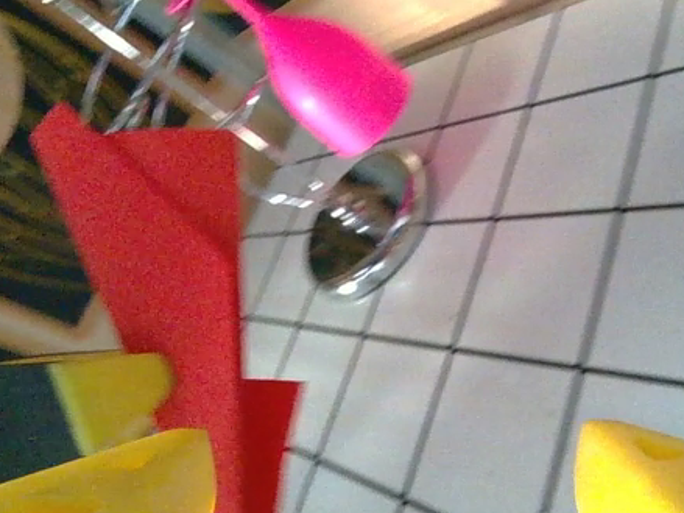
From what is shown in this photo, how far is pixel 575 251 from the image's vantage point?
37.3cm

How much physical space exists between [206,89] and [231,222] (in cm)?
62.8

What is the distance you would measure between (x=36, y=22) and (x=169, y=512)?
30.13 inches

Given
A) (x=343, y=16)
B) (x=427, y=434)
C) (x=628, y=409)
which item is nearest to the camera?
(x=628, y=409)

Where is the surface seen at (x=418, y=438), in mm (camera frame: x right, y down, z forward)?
(50, 118, 403)

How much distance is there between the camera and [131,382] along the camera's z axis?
0.738 feet

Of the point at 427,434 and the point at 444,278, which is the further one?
the point at 444,278

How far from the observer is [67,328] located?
0.723 metres

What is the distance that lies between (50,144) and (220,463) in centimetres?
13.8

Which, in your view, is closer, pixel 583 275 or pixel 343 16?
pixel 583 275

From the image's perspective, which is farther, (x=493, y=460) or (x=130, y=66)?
(x=130, y=66)

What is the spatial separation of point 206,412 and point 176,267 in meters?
0.055

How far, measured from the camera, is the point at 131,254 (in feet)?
0.787

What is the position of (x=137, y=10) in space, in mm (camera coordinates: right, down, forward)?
(-247, -299, 746)

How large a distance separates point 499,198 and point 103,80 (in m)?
0.528

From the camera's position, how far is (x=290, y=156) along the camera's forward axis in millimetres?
781

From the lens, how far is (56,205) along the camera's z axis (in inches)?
28.27

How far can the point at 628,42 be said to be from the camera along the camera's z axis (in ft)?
1.367

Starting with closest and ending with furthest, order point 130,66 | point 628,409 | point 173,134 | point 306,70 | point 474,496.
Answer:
point 173,134
point 628,409
point 474,496
point 306,70
point 130,66

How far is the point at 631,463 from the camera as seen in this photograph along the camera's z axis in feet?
0.239

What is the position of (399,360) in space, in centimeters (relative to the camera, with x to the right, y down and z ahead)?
(4.3, 7.6, 45.1)

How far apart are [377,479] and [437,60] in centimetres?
40.6

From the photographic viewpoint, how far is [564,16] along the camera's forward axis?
0.483m
